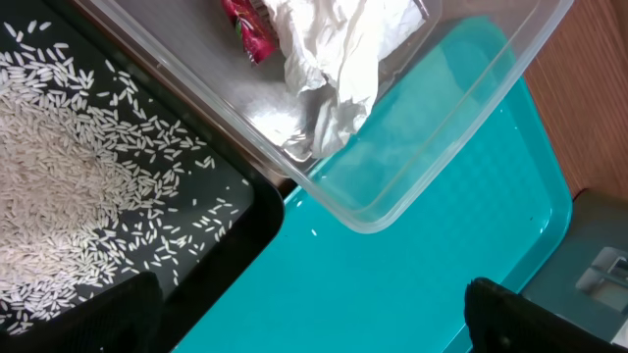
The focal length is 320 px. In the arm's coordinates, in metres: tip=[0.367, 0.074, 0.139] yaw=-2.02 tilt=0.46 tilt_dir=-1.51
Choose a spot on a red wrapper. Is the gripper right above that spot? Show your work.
Red wrapper: at (253, 32)
Where the gripper would land: (229, 179)
Error right in the picture ≈ 0.008 m
Error up in the picture ≈ 0.088 m
Picture right, in the arm's axes = (cos(yaw), sin(yaw)) = (cos(-2.02), sin(-2.02)) = (-0.434, -0.901)
Picture up, in the arm's axes = (-sin(yaw), cos(yaw)) = (0.901, -0.434)
Move = error right * picture right + error up * picture up = 0.008 * (-0.434, -0.901) + 0.088 * (0.901, -0.434) = (0.076, -0.045) m
Target = tip + move = (0.367, 0.074) + (0.076, -0.045) = (0.443, 0.029) m
Length of the move = sqrt(0.076^2 + (-0.045)^2) = 0.088 m
Lined up (within 0.02 m)? 0.088 >= 0.02, so no
